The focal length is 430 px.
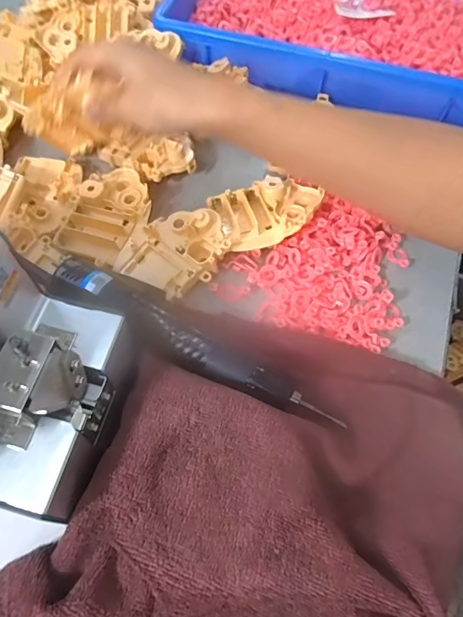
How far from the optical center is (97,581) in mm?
222

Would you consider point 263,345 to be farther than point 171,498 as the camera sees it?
Yes

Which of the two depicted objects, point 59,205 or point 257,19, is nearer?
point 59,205

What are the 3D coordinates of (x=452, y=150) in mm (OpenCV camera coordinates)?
(145, -103, 301)

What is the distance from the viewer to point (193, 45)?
1.517ft

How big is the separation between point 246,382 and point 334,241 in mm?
160

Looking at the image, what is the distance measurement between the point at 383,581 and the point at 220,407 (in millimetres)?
134

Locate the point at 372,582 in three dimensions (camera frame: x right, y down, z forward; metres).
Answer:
(0.077, 0.151, 0.226)

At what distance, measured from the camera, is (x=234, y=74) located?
44.8 cm

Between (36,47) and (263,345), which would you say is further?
(36,47)

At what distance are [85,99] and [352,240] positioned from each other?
0.255 metres

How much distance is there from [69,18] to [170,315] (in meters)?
0.383

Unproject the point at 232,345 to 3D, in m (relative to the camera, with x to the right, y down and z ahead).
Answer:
(0.000, 0.029, 0.322)

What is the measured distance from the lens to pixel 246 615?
0.241m

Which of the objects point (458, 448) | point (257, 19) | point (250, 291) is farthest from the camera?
point (257, 19)

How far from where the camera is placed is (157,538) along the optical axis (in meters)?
0.226

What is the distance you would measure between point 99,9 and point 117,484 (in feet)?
1.621

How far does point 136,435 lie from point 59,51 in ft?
1.404

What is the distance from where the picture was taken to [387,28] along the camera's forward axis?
0.484m

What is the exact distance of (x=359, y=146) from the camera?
31.0cm

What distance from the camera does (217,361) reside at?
306 millimetres

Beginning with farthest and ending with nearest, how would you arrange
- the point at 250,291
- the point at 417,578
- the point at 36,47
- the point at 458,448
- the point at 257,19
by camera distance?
the point at 257,19 > the point at 36,47 > the point at 250,291 > the point at 458,448 > the point at 417,578

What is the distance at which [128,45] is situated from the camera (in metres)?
0.321
